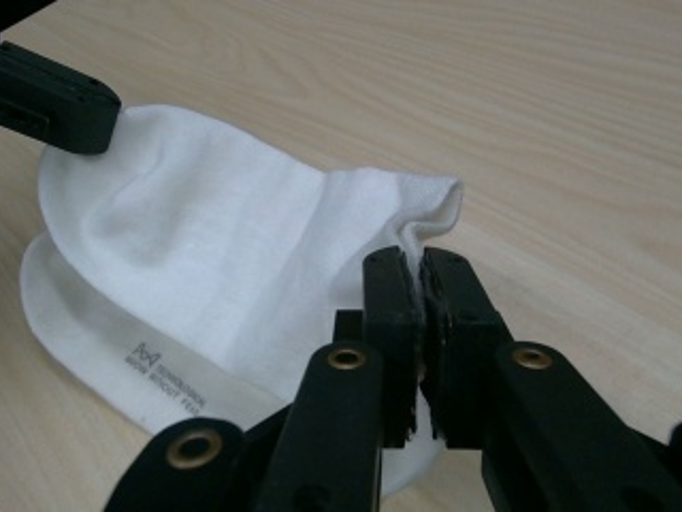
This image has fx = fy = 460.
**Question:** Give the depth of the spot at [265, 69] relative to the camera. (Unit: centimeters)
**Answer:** 30.9 cm

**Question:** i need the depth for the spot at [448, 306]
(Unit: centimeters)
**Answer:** 7.8 cm

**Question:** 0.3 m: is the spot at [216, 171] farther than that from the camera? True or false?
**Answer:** False

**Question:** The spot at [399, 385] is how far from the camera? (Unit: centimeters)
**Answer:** 7.6 cm

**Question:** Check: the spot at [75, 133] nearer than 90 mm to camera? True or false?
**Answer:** False

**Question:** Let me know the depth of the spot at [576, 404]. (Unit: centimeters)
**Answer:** 5.8 cm

